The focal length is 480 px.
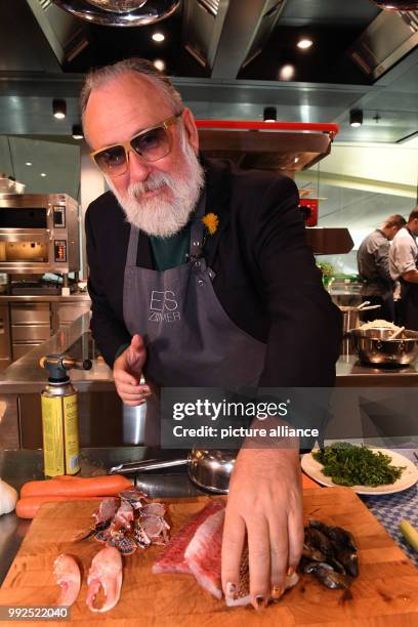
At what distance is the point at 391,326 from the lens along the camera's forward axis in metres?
2.17

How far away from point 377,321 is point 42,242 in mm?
3462

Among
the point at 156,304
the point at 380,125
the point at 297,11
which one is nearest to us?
the point at 156,304

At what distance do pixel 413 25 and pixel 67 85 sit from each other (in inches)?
104

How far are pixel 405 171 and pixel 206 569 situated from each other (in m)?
6.90

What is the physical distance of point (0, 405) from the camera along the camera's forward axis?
1055 millimetres

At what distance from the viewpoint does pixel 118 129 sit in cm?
108

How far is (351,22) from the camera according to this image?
3.13 meters

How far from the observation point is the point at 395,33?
2783 millimetres

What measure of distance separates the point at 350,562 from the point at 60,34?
3231 mm

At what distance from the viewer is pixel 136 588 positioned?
0.69 meters

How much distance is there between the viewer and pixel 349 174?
21.7ft

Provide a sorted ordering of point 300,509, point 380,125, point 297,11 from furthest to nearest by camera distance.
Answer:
point 380,125 → point 297,11 → point 300,509

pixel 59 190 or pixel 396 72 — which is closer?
pixel 396 72

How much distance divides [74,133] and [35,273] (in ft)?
5.35

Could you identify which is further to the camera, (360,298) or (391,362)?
(360,298)

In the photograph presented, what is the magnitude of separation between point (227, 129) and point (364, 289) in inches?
166

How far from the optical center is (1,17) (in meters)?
2.79

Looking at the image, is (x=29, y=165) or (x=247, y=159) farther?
(x=29, y=165)

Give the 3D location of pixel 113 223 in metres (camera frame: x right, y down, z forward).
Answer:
(-0.27, -0.25, 1.35)

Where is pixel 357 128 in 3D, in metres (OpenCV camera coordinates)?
(1.66, -2.07, 5.41)

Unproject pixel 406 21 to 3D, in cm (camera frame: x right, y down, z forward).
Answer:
(104, -155, 256)

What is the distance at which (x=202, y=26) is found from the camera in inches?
110
